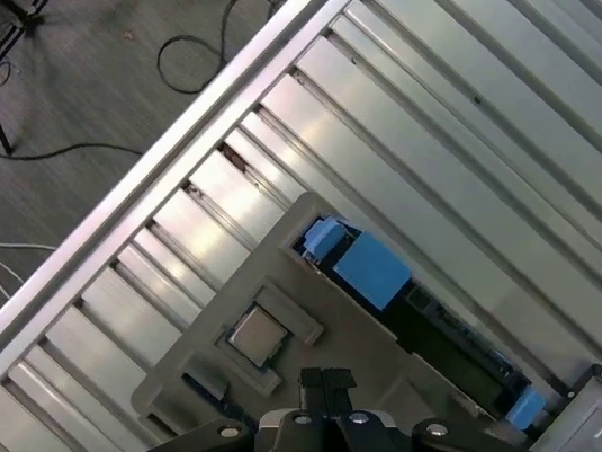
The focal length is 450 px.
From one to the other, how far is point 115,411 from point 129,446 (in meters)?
0.03

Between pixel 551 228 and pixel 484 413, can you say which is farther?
pixel 551 228

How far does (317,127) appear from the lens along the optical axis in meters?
0.34

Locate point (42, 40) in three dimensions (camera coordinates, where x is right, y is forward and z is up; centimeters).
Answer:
(-69.0, 115.9, 49.5)

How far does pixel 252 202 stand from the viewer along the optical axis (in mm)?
338

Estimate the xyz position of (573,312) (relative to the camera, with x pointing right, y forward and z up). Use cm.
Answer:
(20.9, 34.3, -6.6)

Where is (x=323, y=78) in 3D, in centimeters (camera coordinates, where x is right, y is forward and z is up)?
(1.7, 34.1, 11.3)

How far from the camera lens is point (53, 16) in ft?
3.81

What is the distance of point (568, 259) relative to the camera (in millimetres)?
344

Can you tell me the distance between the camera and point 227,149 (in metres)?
0.34

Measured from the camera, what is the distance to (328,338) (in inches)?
12.91

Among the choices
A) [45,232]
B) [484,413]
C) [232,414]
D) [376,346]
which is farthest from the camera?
[45,232]

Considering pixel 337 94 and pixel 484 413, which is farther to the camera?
pixel 337 94

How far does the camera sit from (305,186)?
1.114 ft

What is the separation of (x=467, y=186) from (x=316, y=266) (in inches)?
8.10

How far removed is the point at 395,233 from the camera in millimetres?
342

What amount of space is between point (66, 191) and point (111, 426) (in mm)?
991

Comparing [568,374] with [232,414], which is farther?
[568,374]

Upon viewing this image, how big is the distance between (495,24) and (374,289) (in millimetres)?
275

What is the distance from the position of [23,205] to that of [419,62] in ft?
3.83

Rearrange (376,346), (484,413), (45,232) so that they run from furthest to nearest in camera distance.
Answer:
(45,232) → (376,346) → (484,413)

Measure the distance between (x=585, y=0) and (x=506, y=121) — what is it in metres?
0.12

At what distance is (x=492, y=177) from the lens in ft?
1.13
